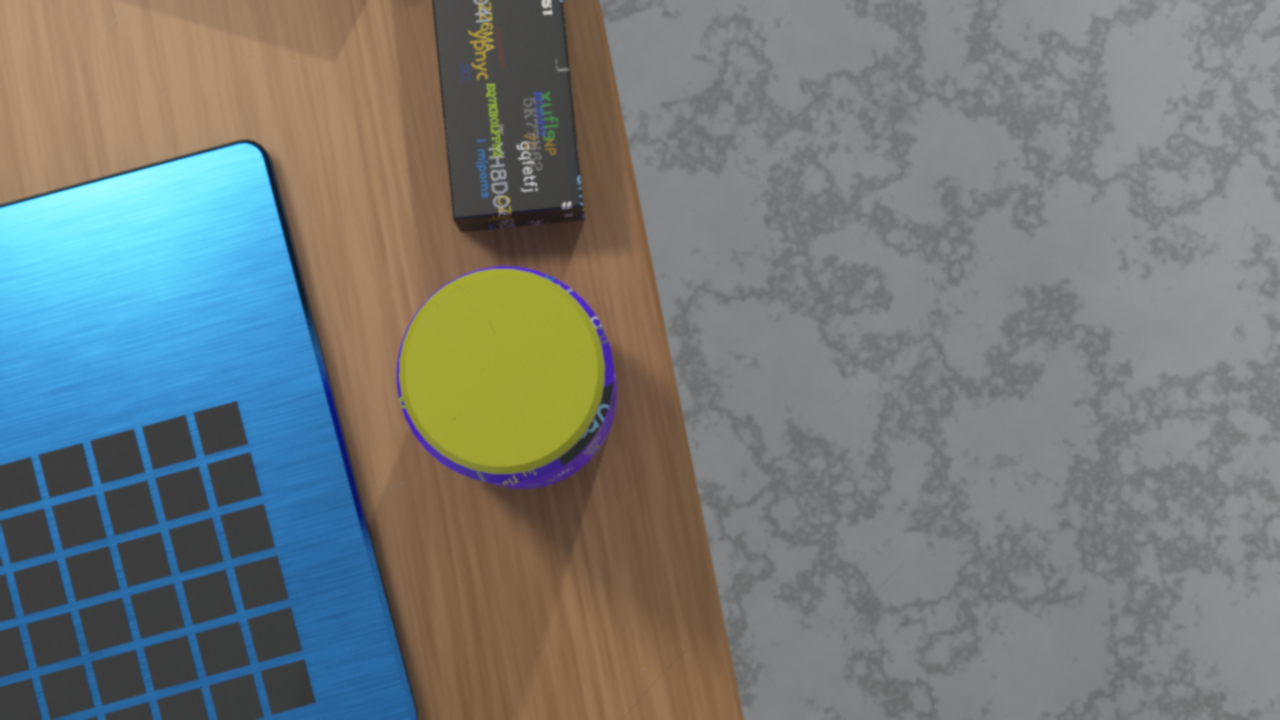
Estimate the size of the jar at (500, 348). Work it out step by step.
True size ≈ 7.0 cm
Edge pixels: (488, 268), (522, 488)
Size in pixels = √((522 − 488)² + (488 − 268)²) = 223 px
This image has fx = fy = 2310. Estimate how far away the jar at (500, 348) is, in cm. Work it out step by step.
Depth = focal length × true size / size in pixels = 2310 × 7.0 / 223 = 72.5 cm
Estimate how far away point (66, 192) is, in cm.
83.2
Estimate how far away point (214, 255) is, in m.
0.830
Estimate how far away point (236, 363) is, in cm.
82.7
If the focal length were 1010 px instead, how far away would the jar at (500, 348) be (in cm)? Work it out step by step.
Depth = focal length × true size / size in pixels = 1010 × 7.0 / 223 = 31.7 cm
